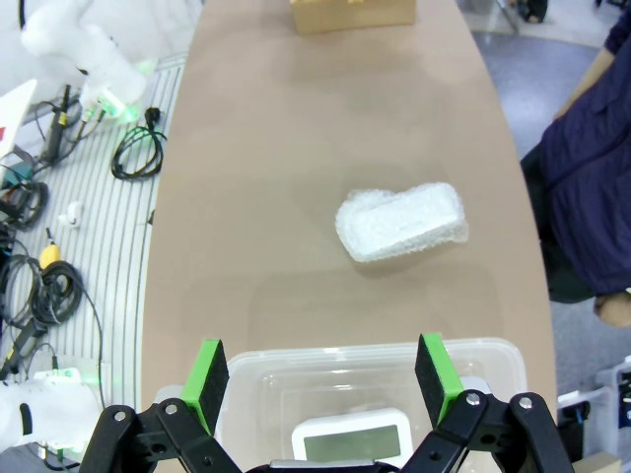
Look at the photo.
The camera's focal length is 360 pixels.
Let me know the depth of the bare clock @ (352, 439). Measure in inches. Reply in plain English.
Measured from the camera, the bare clock @ (352, 439) is 14.5 inches away.

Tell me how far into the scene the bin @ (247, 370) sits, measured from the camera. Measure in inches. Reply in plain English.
Looking through the camera, the bin @ (247, 370) is about 14.9 inches away.

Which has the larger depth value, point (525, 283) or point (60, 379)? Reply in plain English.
Between point (60, 379) and point (525, 283), the one that lies farther from the camera is point (60, 379).

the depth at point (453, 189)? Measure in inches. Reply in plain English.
The camera is separated from point (453, 189) by 16.5 inches.

